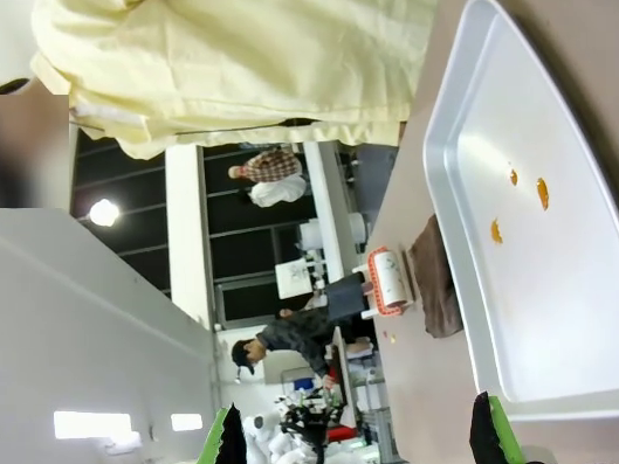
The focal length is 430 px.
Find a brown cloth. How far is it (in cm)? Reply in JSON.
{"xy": [444, 320], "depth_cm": 58.8}
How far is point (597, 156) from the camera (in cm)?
22.3
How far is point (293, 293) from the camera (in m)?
5.522
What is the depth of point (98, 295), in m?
3.296
